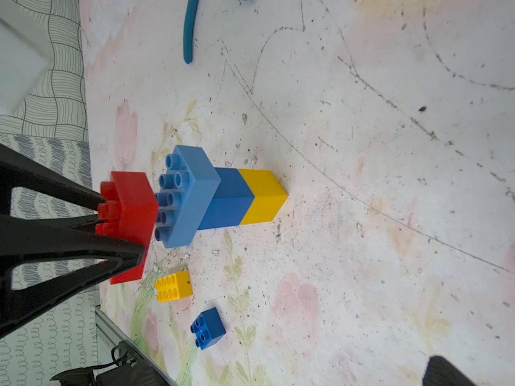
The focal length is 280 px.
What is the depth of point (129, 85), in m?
0.481
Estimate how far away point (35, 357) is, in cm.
65.0
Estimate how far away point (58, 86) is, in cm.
65.3
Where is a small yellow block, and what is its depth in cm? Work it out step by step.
Pixel: (268, 191)
Edges: (263, 170), (264, 221)
Apparent size = sqrt((264 - 263)^2 + (221 - 170)^2) = 51 px
True size: about 4.1 cm
Depth = focal length * true size / apparent size = 280 * 4.1 / 51 = 22.5 cm
